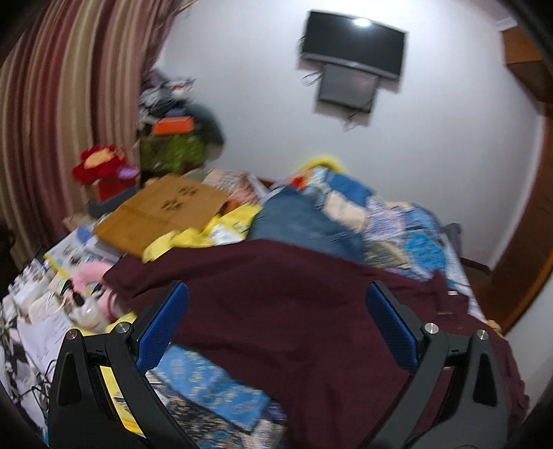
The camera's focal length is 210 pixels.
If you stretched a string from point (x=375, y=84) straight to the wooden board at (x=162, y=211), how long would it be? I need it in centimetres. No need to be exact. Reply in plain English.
The actual distance between point (x=375, y=84) and the wooden board at (x=162, y=211) is close to 142 centimetres.

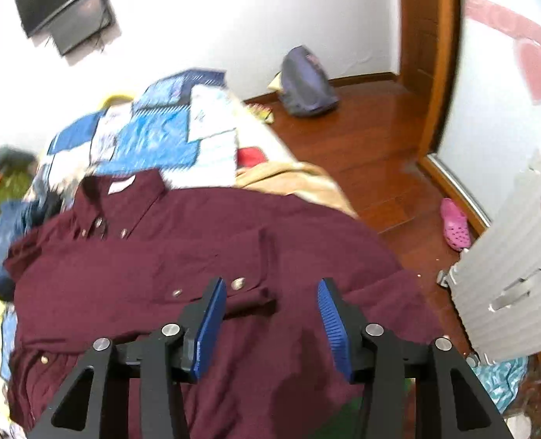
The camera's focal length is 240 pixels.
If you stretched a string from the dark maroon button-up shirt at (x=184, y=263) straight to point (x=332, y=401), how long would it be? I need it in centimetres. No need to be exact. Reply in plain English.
The actual distance between the dark maroon button-up shirt at (x=184, y=263) and point (x=332, y=401) is close to 23 centimetres.

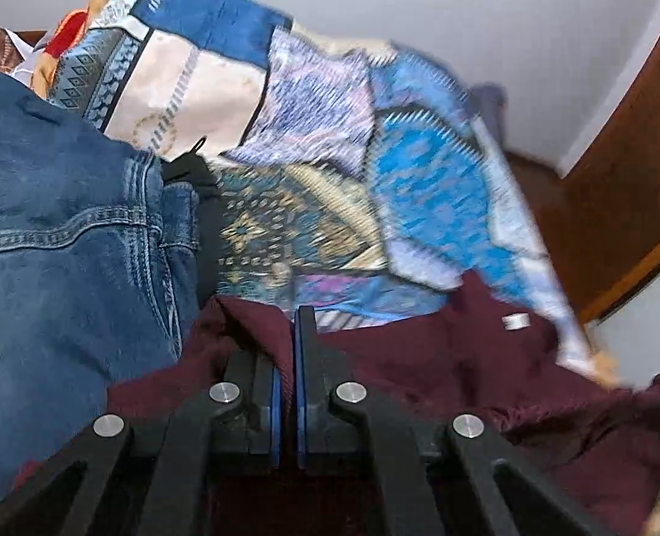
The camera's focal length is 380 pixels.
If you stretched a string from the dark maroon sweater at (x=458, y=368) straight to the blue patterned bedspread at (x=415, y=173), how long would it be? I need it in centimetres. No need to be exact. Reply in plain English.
The actual distance between the dark maroon sweater at (x=458, y=368) and the blue patterned bedspread at (x=415, y=173) is close to 26 centimetres.

